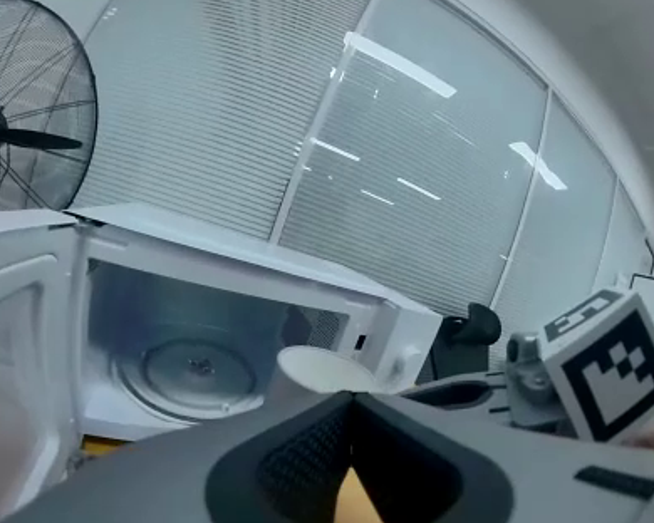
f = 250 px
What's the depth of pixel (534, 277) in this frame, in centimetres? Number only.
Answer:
115.9
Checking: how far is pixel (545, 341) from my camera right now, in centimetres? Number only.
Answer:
11.4
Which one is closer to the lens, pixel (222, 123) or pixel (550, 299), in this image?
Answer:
pixel (222, 123)
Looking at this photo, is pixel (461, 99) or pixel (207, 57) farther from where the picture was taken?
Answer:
pixel (461, 99)
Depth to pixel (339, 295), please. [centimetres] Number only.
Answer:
29.2
